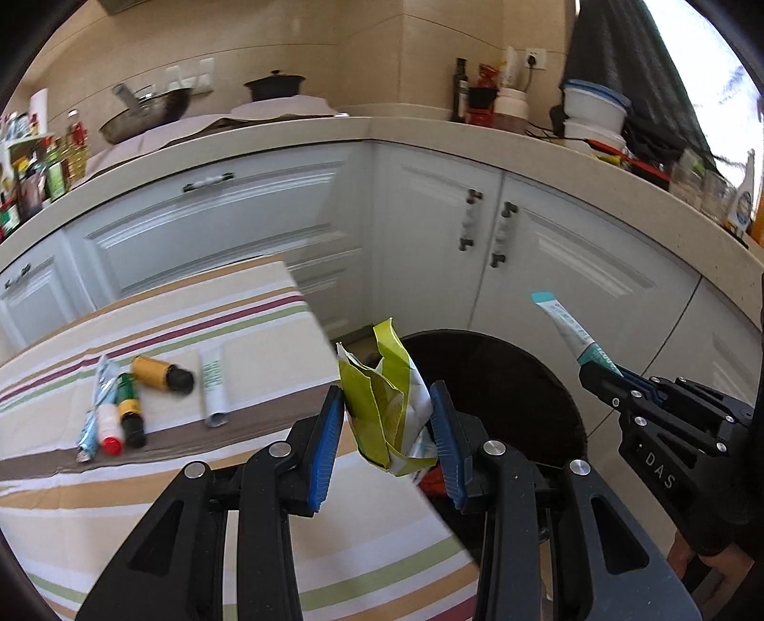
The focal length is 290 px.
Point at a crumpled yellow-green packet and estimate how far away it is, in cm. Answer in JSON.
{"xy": [382, 406], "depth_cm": 10.7}
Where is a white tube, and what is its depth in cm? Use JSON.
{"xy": [214, 385], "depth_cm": 19.2}
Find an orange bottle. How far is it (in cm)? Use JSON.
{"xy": [160, 375], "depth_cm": 18.4}
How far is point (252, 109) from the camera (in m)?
0.54
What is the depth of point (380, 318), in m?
0.98
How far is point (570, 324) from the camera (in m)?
0.17
